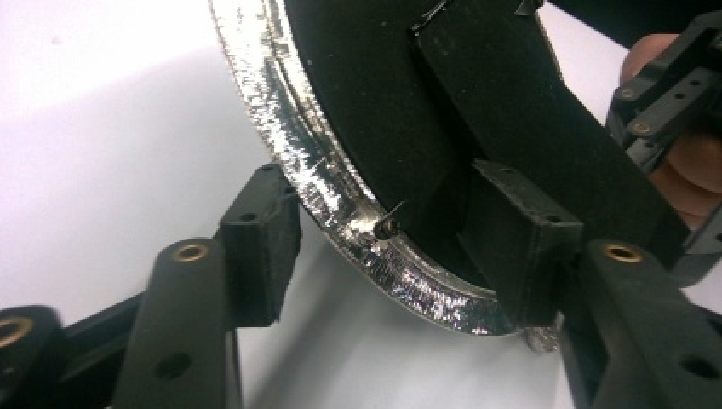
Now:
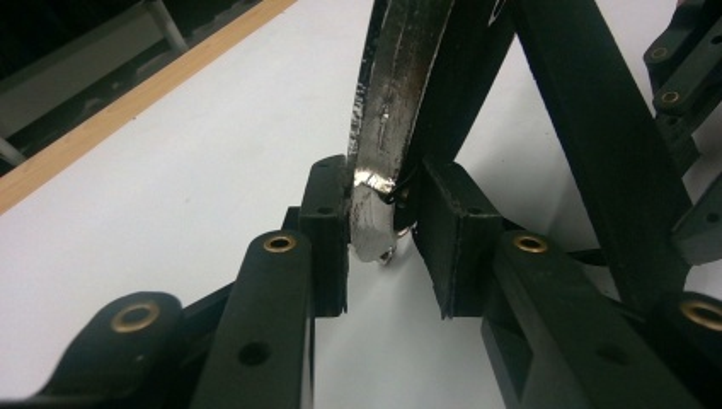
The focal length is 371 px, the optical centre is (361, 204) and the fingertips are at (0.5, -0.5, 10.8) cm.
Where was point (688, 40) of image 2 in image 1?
[654, 89]
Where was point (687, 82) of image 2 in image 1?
[658, 118]
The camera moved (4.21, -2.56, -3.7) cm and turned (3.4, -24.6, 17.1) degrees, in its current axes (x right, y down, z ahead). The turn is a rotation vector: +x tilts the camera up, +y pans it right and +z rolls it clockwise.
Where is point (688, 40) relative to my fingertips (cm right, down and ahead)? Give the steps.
In image 1: (654, 89)
Lens distortion: small
Corrected for the turn = (654, 89) rotated by (-3.4, 24.6, -17.1) degrees = (962, -113)
Parallax in x = 962 - 688 = 274 px
Pixels from centre = 962 - 361 = 601 px
Depth = (focal length * move right - pixels from centre * move ahead) / parallax = (371 * 4.21 - 601 * (-3.7)) / 274 = (1561.91 - (-2223.7)) / 274 = 3785.61 / 274 = 13.8 cm
Right of the camera ≈ 12.3 cm
Down from the camera ≈ -6.2 cm
Offset = (right, down, depth) - fingertips = (12.3, -6.2, 13.8) - (0.5, -0.5, 10.8) = (11.8, -5.7, 3.0) cm
If I closed now, would that point be between the fingertips? no
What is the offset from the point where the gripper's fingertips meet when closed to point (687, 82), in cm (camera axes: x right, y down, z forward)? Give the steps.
In image 1: (658, 118)
Lens distortion: small
Corrected for the turn = (658, 118) rotated by (-3.4, 24.6, -17.1) degrees = (994, -77)
Parallax in x = 994 - 687 = 307 px
Pixels from centre = 994 - 361 = 633 px
Depth = (focal length * move right - pixels from centre * move ahead) / parallax = (371 * 4.21 - 633 * (-3.7)) / 307 = (1561.91 - (-2342.1)) / 307 = 3904.01 / 307 = 12.7 cm
Right of the camera = (x - centre x) * depth / focal length = (687 - 361) * 12.7 / 371 = 11.2 cm
Down from the camera = (y - centre y) * depth / focal length = (82 - 204) * 12.7 / 371 = -4.2 cm
Offset = (right, down, depth) - fingertips = (11.2, -4.2, 12.7) - (0.5, -0.5, 10.8) = (10.7, -3.7, 1.9) cm
If I closed now, would that point be between the fingertips? no
